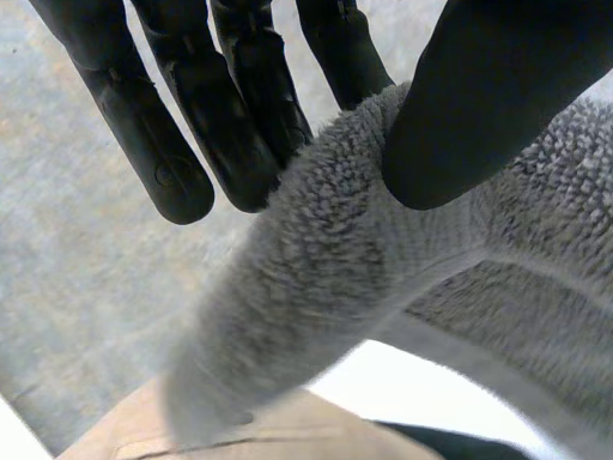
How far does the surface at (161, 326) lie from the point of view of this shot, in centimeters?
Seen from the camera, the surface at (161, 326) lies at a depth of 60.1 centimeters.
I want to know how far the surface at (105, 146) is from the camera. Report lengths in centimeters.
Measured from the camera, the surface at (105, 146) is 53.8 centimeters away.
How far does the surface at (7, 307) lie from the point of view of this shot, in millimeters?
The surface at (7, 307) is at a depth of 541 millimeters.
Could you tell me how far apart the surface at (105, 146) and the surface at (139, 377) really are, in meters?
The distance from the surface at (105, 146) to the surface at (139, 377) is 0.292 meters.
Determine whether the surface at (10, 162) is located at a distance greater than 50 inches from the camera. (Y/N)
N
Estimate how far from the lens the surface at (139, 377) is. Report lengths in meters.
From the viewpoint of this photo, the surface at (139, 377) is 0.603 meters away.
